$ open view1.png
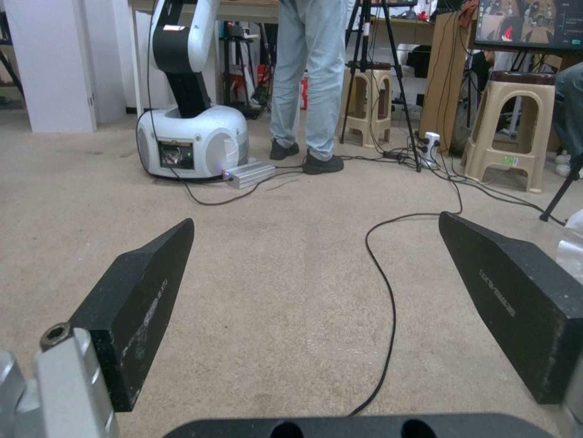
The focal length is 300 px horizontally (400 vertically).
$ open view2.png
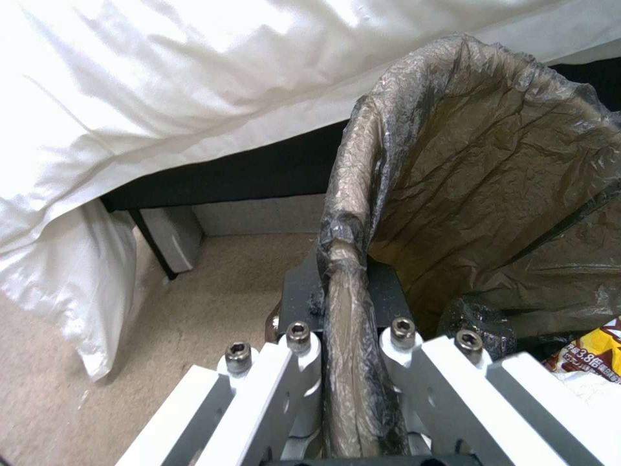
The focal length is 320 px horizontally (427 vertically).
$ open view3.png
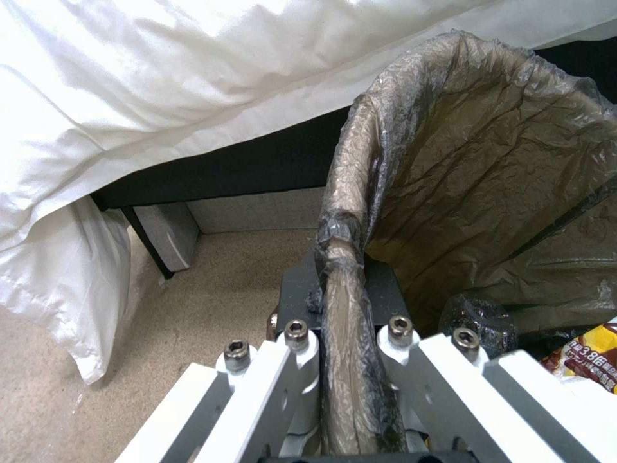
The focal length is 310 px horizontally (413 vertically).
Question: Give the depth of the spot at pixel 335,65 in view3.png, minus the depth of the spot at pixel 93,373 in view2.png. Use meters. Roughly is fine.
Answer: -0.2 metres

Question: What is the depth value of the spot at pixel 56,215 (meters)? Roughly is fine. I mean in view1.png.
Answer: 1.1 metres

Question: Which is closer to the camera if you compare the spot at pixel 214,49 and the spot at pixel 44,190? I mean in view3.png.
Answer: The spot at pixel 214,49

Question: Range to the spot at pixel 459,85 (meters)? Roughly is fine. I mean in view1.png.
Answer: 2.0 metres

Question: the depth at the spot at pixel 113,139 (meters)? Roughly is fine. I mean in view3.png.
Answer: 0.4 metres

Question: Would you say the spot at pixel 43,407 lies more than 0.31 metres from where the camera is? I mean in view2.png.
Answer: Yes

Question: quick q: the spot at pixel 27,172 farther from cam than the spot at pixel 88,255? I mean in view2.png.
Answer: No

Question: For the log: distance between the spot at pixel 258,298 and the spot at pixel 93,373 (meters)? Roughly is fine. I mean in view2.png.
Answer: 0.3 metres

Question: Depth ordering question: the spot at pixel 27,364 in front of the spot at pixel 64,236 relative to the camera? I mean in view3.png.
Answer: No

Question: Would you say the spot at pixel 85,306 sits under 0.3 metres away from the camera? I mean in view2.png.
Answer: No

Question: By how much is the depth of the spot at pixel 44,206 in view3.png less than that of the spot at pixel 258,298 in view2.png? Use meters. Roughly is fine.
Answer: 0.2 metres

